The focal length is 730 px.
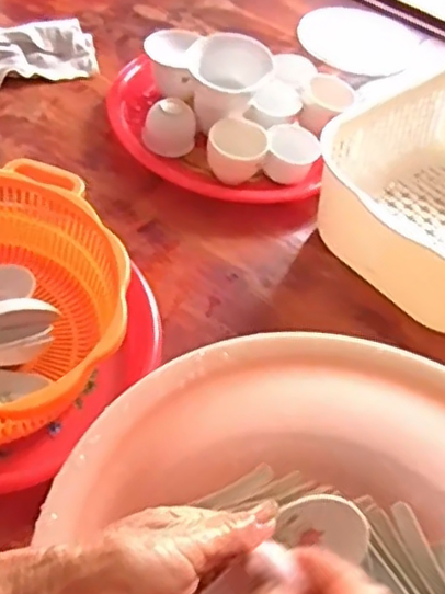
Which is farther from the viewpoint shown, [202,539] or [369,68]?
[369,68]

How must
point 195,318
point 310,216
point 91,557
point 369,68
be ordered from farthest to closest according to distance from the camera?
point 369,68
point 310,216
point 195,318
point 91,557

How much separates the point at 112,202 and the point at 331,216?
0.653ft

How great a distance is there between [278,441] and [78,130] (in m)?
0.393

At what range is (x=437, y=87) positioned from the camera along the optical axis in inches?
28.42

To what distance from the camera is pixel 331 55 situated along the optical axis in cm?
91.1

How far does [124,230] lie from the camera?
0.649 metres

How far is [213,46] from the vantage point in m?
0.701

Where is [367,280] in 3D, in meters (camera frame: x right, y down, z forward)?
(0.124, -0.016, 0.648)

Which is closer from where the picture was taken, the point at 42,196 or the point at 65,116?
the point at 42,196

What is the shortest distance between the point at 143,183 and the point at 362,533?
1.367ft

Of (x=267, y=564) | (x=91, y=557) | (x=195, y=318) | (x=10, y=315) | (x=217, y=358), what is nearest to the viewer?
(x=91, y=557)

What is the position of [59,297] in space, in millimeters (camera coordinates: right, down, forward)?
(-135, 0, 590)

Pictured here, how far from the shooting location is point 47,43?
79.1cm

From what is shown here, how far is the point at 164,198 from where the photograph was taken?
69.8cm

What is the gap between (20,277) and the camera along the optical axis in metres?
0.574

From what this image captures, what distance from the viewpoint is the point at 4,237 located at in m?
0.590

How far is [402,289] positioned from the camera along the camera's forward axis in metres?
0.620

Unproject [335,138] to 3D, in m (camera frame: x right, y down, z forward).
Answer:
(0.099, -0.142, 0.655)

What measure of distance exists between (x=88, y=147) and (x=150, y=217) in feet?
0.338

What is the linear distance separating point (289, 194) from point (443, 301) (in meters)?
0.181

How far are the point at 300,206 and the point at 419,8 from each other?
1.636ft

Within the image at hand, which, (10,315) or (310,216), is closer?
(10,315)
